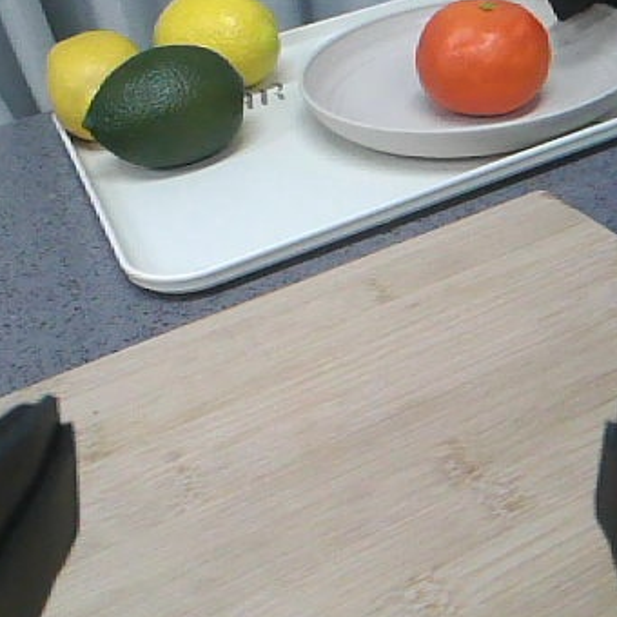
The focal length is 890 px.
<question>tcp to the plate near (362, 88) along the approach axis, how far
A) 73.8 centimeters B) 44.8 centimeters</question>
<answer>B</answer>
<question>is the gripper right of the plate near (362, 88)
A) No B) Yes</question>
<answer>A</answer>
